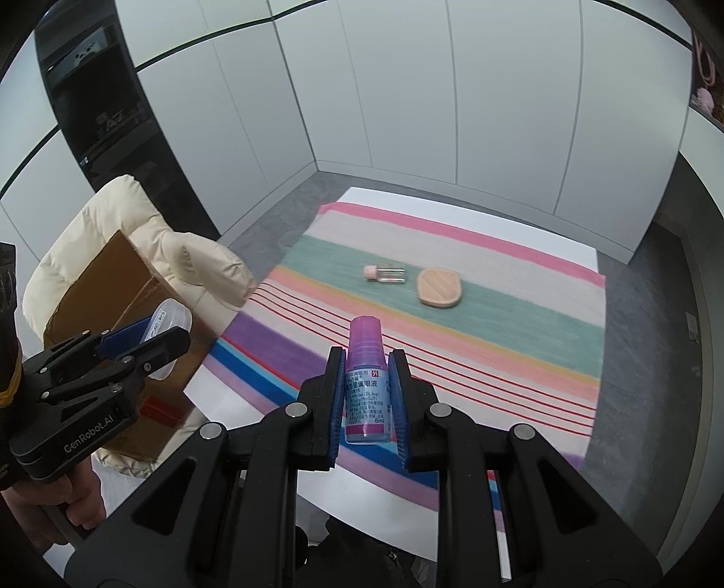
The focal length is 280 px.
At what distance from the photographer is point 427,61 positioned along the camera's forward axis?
2.573ft

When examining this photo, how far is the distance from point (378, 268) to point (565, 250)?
0.338 m

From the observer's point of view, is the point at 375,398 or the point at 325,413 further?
the point at 375,398

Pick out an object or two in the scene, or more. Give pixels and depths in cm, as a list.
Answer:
- small eye-drop bottle (365, 385): 10.2 cm

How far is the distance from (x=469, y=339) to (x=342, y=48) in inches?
49.75

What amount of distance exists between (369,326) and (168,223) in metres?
1.266

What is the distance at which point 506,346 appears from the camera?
32.3 centimetres

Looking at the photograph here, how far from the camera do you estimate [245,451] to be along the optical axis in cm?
6.3

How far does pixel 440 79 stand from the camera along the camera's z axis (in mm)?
821

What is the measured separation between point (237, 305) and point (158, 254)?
0.310 meters

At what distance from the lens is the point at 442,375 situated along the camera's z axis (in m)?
0.319

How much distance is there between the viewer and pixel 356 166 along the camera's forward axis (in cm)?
144.7

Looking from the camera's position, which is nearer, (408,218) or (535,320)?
(535,320)

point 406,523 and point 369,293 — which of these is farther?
point 369,293

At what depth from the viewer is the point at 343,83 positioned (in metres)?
1.059

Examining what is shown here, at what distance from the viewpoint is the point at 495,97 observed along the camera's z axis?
75.6cm

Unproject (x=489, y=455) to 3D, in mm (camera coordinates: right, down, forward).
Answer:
(35, 48, 61)

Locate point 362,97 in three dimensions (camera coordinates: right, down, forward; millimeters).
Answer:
(-2, -865, 1075)
